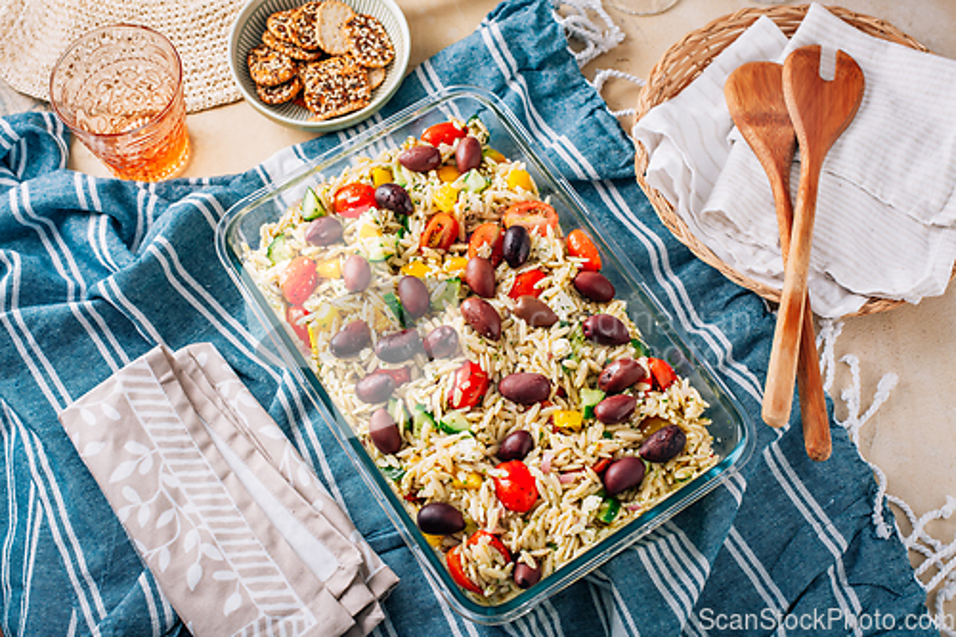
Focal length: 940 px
depth of the surface at (769, 108) (centimetres): 62.9
the orzo pasta salad or the amber drink in glass in front: orzo pasta salad
est. distance the wooden spoon located at (775, 161) to the orzo pasta salad located at (478, 358) (centimetres): 23.9
more remote of the surface at (358, 23) and the glass baking dish: surface at (358, 23)
the beige patterned napkin located at (224, 502) distance from viewpoint (centimetres): 57.4
measured distance the beige patterned napkin located at (224, 502) to the glass baking dish located at (614, 270) (centimetres): 28.4
the amber drink in glass located at (125, 100) / the surface at (769, 108) distance (centimetres): 46.8
